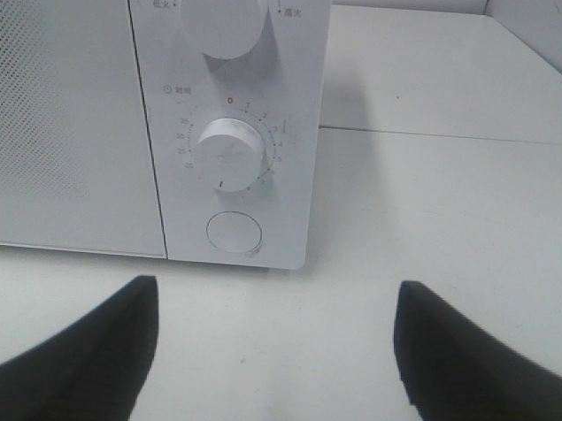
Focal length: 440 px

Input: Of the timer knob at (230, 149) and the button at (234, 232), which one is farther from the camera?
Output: button
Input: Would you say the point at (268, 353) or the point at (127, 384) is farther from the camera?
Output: point at (268, 353)
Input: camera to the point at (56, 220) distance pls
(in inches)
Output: 11.1
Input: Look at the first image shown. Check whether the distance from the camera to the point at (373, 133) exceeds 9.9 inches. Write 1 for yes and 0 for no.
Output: 1
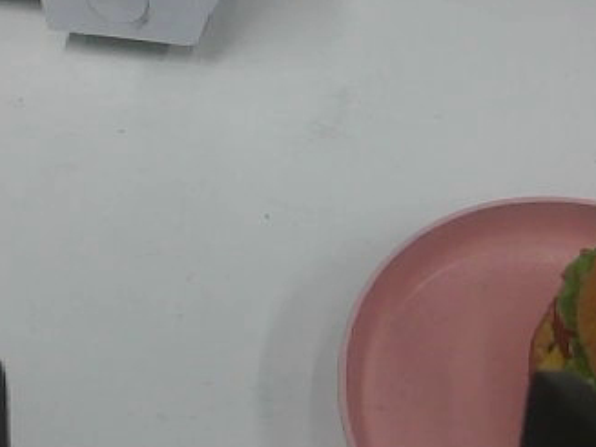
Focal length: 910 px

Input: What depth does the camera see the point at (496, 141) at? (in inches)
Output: 19.7
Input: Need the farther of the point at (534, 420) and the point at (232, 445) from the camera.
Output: point at (232, 445)
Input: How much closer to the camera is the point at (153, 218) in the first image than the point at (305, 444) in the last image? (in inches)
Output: 4.4
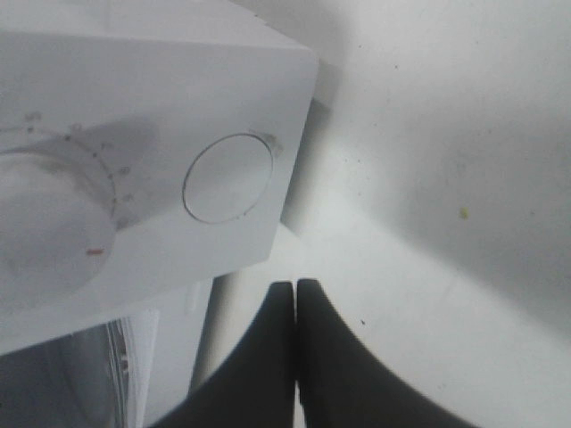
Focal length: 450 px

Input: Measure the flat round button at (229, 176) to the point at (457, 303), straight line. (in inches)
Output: 3.1
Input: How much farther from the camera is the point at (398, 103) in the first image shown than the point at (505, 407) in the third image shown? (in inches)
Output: 16.9
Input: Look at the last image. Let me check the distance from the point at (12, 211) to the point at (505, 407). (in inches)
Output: 5.2
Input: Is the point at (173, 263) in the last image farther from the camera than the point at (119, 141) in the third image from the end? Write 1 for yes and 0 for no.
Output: 0
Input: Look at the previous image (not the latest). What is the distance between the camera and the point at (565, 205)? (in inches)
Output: 17.1
